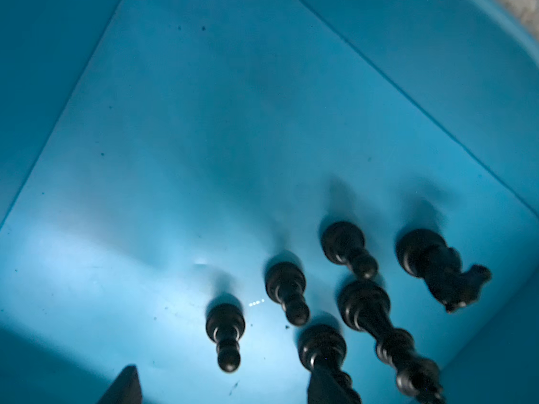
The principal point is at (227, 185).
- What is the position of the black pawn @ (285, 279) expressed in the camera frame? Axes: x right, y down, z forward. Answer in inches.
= 0.9, 1.1, 4.7
